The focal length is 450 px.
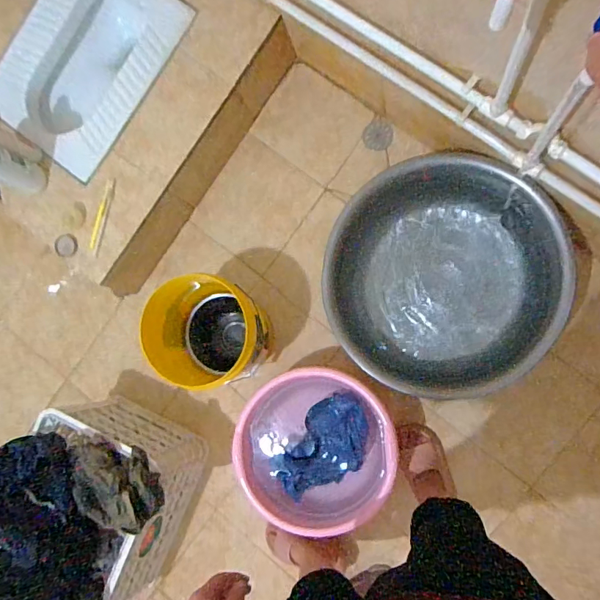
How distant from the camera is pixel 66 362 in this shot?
1.442 metres

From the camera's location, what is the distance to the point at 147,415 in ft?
4.304

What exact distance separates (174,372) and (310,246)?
50.1 cm

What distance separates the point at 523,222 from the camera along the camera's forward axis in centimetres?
106.6

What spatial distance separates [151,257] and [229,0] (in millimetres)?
684

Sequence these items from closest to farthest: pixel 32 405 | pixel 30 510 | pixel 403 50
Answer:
pixel 403 50
pixel 30 510
pixel 32 405

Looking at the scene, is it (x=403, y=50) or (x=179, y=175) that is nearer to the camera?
(x=403, y=50)

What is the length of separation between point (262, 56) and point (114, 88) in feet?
1.335

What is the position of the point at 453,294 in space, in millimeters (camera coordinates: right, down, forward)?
(393, -8, 1107)

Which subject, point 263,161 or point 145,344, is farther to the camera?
point 263,161

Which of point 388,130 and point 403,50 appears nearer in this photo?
point 403,50

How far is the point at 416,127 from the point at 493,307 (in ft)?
1.665

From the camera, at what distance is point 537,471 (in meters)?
1.088

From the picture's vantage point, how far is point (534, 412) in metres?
1.097

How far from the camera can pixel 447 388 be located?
44.50 inches

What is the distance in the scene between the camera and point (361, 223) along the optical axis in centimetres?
118.3

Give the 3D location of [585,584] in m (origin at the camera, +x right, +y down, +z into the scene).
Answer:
(0.720, 0.714, 1.003)

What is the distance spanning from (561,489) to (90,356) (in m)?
1.398

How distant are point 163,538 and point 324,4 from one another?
1.377 meters

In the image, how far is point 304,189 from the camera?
51.93 inches

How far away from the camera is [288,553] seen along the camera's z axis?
1117 mm

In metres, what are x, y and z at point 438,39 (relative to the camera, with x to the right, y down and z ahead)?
(0.248, -0.444, 0.813)

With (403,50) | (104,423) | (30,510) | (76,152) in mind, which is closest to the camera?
(403,50)
